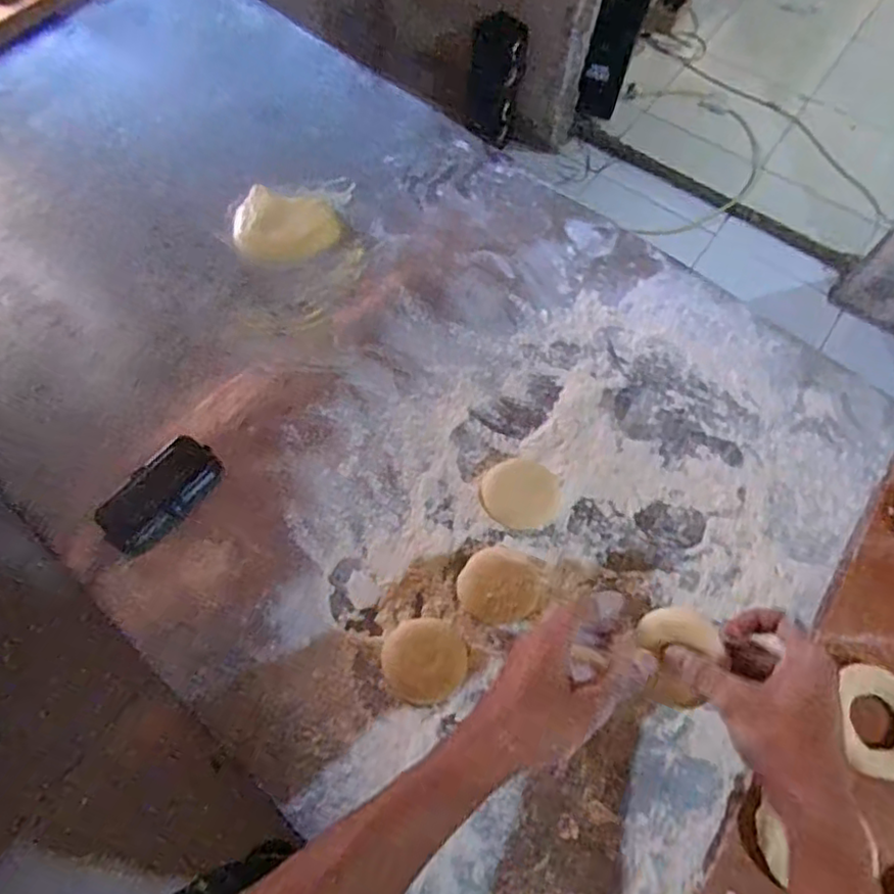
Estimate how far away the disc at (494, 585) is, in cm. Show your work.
Edges: (455, 585), (543, 585)
Real size across the view ≈ 7.3 cm
Size in the image = 543 - 455 = 88 px
Focal length ≈ 650 px
Distance from the camera = focal length × real size / size in the image = 650 × 7.3 / 88 = 53.9 cm
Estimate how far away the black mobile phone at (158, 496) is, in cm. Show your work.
Edges: (210, 447), (111, 546)
Real size across the view ≈ 12.3 cm
Size in the image = √((210 - 111)² + (546 - 447)²) = 140 px
Distance from the camera = focal length × real size / size in the image = 650 × 12.3 / 140 = 57.1 cm
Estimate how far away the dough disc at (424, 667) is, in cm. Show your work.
Edges: (424, 617), (424, 707)
Real size across the view ≈ 7.1 cm
Size in the image = 707 - 617 = 90 px
Distance from the camera = focal length × real size / size in the image = 650 × 7.1 / 90 = 51.3 cm
